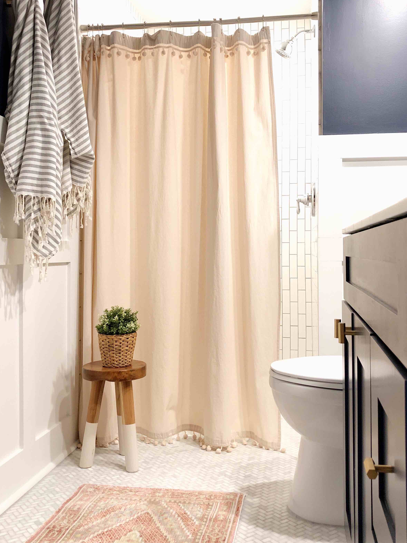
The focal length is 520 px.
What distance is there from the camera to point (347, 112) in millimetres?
2048

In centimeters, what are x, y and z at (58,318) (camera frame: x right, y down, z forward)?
(-60, 19, 216)

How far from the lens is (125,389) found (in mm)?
2018

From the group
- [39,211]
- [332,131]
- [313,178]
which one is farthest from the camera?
[313,178]

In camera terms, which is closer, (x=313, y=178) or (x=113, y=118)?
(x=113, y=118)

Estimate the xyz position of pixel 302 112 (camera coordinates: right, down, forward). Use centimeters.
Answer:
(59, -94, 302)

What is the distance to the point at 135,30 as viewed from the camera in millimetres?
2888

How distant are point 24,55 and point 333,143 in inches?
46.5

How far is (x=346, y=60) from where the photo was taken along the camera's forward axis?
2.05 meters

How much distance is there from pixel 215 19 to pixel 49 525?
2.03 meters

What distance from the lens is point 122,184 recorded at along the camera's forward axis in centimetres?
227

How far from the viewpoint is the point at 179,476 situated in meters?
1.96

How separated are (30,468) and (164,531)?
0.61m

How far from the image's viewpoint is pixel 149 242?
2.27 m

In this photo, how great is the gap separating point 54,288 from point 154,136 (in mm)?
778

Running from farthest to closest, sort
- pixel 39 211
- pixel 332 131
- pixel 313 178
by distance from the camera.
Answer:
pixel 313 178, pixel 332 131, pixel 39 211

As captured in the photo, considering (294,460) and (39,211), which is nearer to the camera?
(39,211)

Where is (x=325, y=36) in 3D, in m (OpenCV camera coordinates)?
(0.49, -0.95, 2.06)

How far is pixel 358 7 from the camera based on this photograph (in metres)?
2.04

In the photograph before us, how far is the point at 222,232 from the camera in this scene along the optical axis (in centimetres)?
218

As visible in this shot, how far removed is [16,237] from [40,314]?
330mm

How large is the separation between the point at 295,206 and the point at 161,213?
1.15 metres

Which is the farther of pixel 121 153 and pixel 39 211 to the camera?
pixel 121 153
